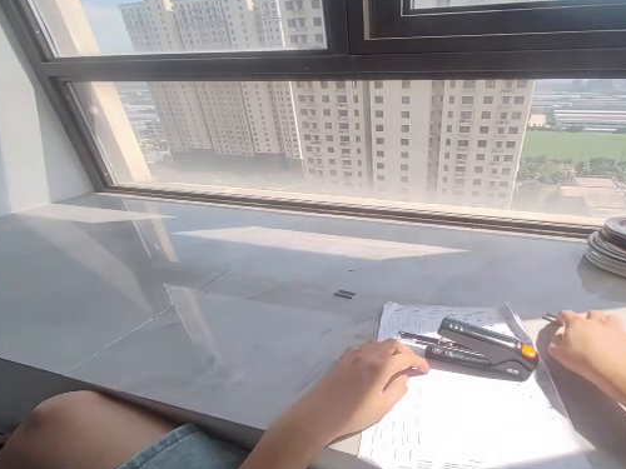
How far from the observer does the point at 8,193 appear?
126.7 centimetres

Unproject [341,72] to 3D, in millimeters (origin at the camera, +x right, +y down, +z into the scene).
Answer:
(64, -454, 839)

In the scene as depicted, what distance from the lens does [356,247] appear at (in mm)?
784

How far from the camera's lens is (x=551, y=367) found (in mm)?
411

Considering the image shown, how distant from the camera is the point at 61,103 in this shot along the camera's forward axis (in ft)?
4.107

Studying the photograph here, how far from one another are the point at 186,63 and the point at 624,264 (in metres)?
1.110

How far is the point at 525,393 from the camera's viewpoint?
0.392m

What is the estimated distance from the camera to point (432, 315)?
0.546 meters

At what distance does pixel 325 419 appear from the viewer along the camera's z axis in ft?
1.184

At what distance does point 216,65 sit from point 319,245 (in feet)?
2.008

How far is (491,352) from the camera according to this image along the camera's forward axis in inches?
16.59

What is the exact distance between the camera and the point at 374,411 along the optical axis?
1.258 ft

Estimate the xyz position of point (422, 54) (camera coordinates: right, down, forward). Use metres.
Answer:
(0.212, -0.461, 0.732)

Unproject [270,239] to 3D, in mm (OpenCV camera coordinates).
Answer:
(-87, 14, 883)
